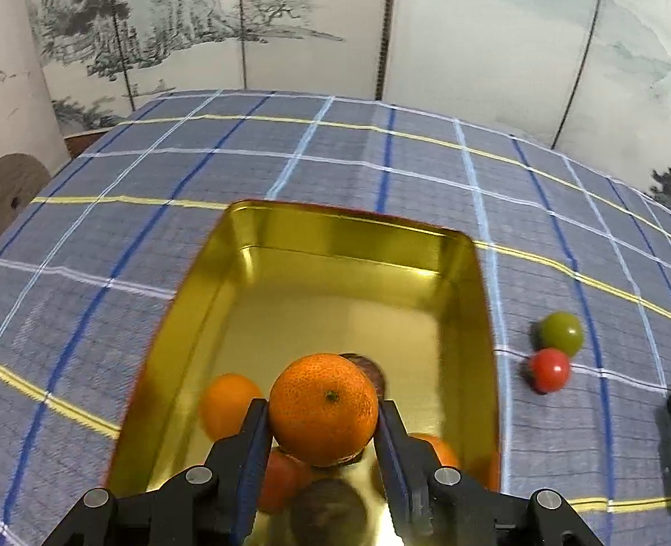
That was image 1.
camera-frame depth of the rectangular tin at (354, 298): 250 millimeters
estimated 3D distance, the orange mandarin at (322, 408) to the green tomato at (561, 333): 198 millimeters
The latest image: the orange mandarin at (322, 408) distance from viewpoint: 98 millimeters
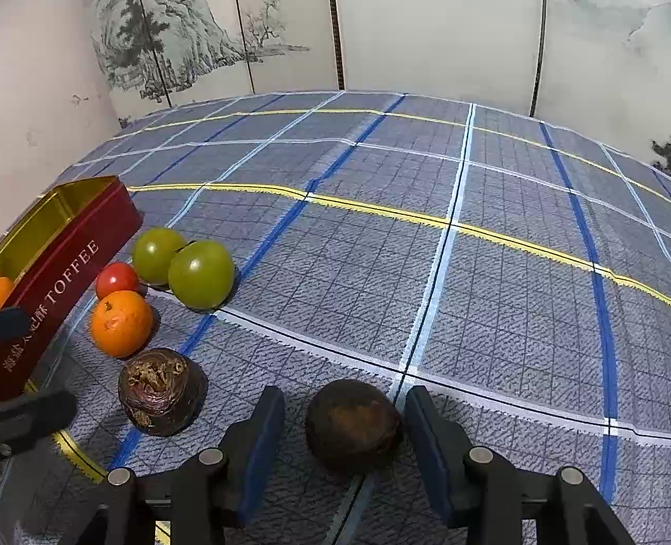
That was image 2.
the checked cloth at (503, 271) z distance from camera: 165 millimeters
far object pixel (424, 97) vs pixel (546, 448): pixel (424, 97)
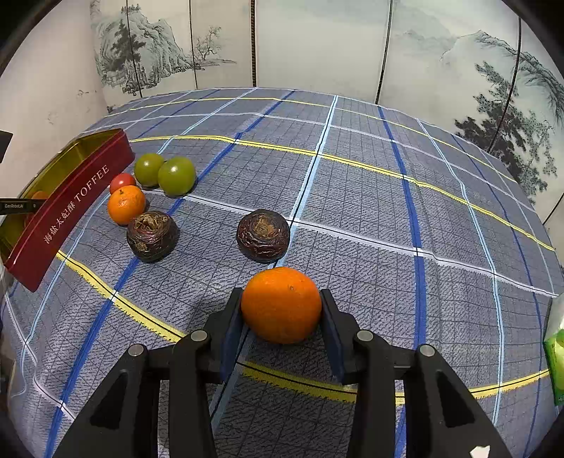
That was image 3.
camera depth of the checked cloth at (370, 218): 170 millimeters
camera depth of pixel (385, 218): 171 millimeters
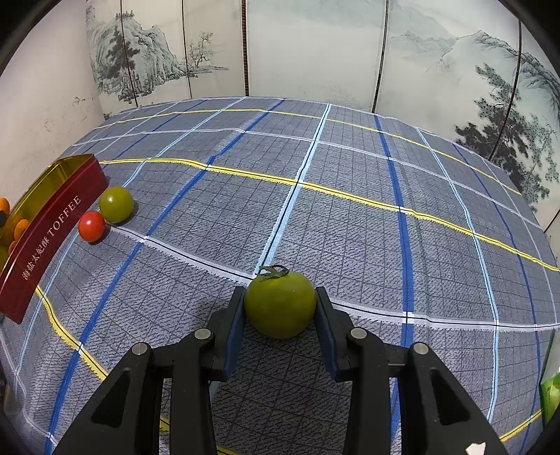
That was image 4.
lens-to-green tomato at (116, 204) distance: 154 millimeters
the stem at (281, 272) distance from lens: 103 millimeters
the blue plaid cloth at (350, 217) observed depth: 174 millimeters
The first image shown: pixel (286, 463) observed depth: 146 millimeters
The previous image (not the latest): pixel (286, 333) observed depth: 94 millimeters
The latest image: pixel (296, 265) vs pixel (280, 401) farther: pixel (296, 265)
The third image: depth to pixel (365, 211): 175 millimeters
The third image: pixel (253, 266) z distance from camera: 141 millimeters
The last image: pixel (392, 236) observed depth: 160 millimeters
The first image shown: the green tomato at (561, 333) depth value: 208 millimeters
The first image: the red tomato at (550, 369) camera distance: 192 millimeters
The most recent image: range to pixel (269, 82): 670 millimeters
